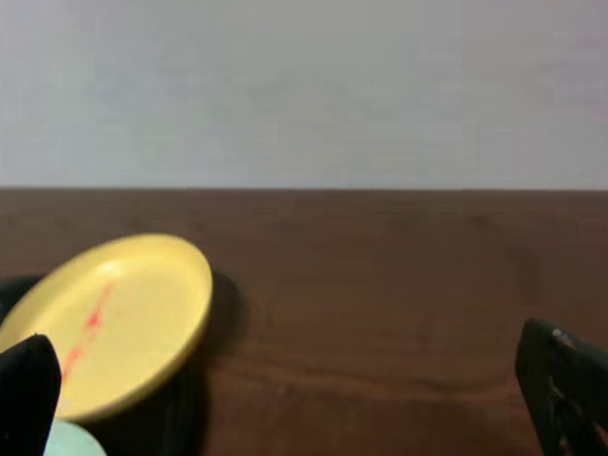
fingertips to the yellow plate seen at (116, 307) along approach axis (centimetres) = 25
TCP lateral offset to the yellow plate (centimetres; positive means left) = 14
